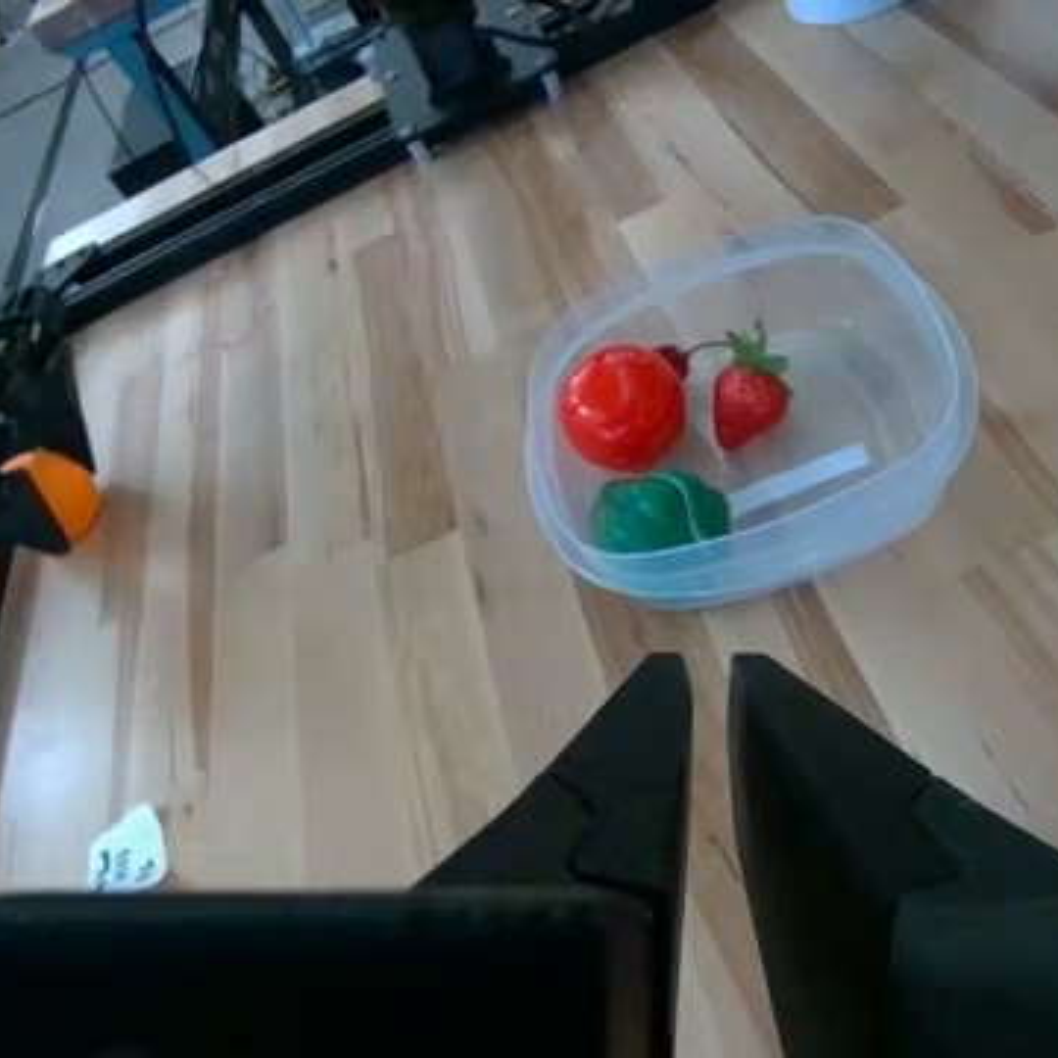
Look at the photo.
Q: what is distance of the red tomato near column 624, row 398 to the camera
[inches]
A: roughly 15.6 inches
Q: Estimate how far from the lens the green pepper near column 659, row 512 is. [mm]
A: roughly 357 millimeters
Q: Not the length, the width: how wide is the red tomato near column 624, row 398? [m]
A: roughly 0.052 meters
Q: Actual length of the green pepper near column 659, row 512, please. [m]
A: roughly 0.052 meters
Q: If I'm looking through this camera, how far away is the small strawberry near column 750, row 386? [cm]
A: roughly 39.5 centimeters
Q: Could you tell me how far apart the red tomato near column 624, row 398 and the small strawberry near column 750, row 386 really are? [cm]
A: roughly 5.3 centimeters
